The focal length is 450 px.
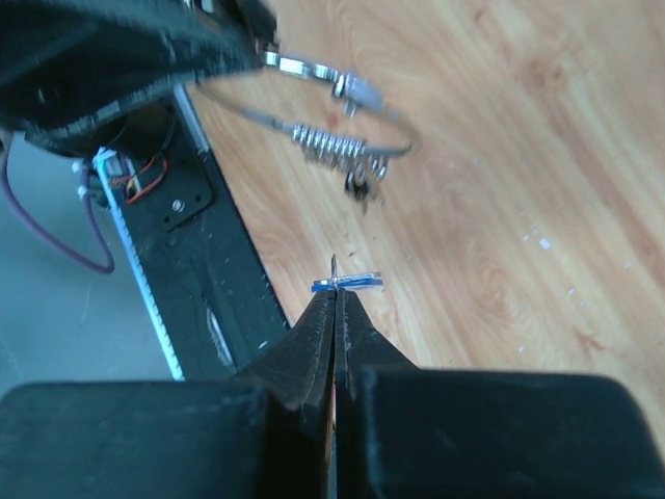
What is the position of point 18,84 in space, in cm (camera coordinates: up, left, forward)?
(4.7, 8.9, 12.5)

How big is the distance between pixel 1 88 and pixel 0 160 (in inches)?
1.08

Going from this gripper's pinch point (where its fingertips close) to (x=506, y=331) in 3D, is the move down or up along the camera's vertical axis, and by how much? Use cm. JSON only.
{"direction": "down", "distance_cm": 4.3}

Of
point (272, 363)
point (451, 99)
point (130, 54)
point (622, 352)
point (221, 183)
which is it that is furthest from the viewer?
point (221, 183)

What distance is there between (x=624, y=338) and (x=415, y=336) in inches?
5.68

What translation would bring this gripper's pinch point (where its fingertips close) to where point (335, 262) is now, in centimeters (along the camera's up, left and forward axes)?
(0.6, -0.7, 22.6)

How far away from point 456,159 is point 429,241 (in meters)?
0.067

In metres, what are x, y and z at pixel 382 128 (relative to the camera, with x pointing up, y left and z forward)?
(0.101, -0.042, 0.370)

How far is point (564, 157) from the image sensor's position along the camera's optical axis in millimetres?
320

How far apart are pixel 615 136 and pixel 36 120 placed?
0.341 metres

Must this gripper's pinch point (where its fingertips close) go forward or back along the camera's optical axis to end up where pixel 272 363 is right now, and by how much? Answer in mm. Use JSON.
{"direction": "back", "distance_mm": 64}

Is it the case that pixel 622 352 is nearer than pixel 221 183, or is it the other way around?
pixel 622 352

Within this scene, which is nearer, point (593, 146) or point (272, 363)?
point (272, 363)

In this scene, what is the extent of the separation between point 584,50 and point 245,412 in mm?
377

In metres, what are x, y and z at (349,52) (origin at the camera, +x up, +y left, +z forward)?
(0.170, -0.015, 0.383)

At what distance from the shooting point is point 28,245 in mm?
505

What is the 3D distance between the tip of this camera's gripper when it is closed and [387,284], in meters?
0.217

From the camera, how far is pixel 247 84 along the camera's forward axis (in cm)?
41.7

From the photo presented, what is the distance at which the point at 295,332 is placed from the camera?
4.16 inches

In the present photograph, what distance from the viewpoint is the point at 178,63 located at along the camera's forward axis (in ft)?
0.372

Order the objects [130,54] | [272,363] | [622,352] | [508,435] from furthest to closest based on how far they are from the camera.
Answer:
[622,352] → [130,54] → [272,363] → [508,435]

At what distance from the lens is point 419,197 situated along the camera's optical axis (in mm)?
356

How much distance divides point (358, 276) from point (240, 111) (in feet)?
0.632

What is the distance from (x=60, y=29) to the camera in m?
0.108

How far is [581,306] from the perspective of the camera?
312 millimetres

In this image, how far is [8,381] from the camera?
1.657 feet

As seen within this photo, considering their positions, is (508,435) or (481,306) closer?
(508,435)
